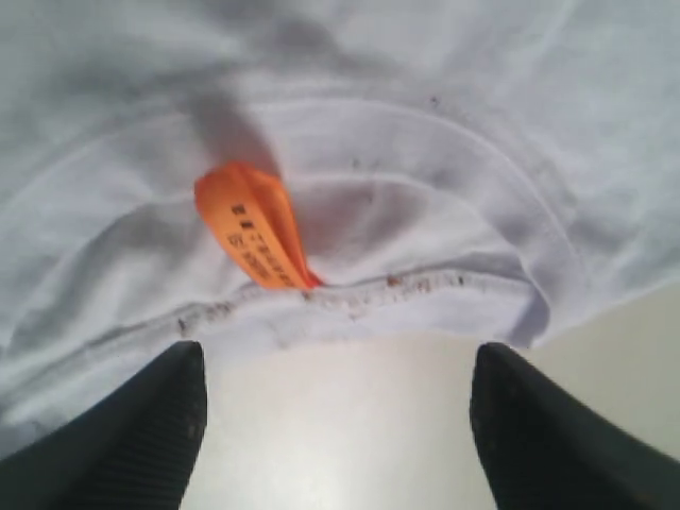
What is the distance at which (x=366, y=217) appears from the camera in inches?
6.12

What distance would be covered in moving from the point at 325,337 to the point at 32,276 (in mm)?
89

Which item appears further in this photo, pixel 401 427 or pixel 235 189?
pixel 401 427

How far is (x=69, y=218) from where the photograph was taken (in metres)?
0.139

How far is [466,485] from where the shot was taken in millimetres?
233

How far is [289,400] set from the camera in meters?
0.190

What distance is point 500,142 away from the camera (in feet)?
0.496

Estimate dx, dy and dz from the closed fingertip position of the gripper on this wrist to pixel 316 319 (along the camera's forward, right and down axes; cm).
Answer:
(5.2, -0.7, -0.3)

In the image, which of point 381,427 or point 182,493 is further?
point 381,427

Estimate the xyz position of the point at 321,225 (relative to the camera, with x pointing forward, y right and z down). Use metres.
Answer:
(0.155, -0.005, -0.002)

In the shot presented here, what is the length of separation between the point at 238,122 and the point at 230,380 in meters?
0.093

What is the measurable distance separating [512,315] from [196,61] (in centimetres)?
13.2

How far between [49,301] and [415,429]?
0.140 m

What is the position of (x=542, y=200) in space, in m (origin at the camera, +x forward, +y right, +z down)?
(0.162, 0.062, -0.010)

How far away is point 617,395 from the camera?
0.723ft

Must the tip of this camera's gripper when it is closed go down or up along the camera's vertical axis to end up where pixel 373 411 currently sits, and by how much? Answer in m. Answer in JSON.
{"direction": "down", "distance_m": 0.037}

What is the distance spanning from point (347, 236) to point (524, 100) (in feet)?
0.205

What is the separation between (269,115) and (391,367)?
10.4cm

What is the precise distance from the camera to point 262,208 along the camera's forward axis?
135 millimetres

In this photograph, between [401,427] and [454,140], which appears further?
[401,427]

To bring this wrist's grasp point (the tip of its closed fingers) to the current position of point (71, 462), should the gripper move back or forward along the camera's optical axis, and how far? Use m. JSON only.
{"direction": "back", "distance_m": 0.050}

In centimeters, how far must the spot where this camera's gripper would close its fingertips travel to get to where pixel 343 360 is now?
6.7

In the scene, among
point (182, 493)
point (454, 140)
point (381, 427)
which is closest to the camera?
point (182, 493)

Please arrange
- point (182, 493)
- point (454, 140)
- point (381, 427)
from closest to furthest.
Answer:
point (182, 493), point (454, 140), point (381, 427)

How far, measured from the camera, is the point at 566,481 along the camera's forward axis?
0.252 feet

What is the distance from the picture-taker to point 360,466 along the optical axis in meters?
0.215

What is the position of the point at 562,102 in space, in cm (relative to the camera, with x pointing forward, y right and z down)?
(14.7, 6.2, -3.6)
